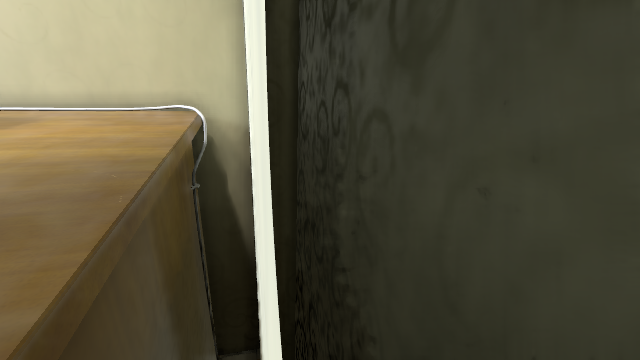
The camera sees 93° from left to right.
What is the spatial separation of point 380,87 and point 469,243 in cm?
13.9

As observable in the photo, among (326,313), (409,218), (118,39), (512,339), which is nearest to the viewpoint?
(512,339)

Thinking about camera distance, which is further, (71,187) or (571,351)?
(71,187)

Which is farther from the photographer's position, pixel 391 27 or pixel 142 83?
pixel 142 83

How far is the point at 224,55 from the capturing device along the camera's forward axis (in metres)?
0.567

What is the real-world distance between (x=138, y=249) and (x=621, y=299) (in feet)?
1.090

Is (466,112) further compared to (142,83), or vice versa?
(142,83)

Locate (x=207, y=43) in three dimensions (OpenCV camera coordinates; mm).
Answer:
(-205, -249, 553)

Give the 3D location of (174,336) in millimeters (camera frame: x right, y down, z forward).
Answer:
(-192, 206, 400)

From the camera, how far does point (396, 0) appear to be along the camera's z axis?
0.205 metres

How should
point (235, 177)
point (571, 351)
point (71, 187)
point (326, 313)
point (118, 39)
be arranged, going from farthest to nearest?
1. point (235, 177)
2. point (118, 39)
3. point (326, 313)
4. point (71, 187)
5. point (571, 351)

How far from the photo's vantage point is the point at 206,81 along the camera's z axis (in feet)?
1.891

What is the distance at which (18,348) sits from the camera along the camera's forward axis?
0.116m

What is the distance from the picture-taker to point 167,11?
0.522 meters

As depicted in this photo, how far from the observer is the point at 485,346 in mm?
140

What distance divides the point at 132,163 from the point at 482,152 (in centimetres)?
31.2

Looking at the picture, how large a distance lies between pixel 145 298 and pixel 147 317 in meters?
0.021

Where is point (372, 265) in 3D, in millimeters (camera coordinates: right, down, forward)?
(47, 76, 270)

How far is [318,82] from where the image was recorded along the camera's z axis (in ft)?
1.444

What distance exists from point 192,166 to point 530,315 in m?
0.571

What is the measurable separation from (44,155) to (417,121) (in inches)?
14.64

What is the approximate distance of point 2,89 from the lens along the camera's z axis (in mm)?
512

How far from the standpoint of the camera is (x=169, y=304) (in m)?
0.384
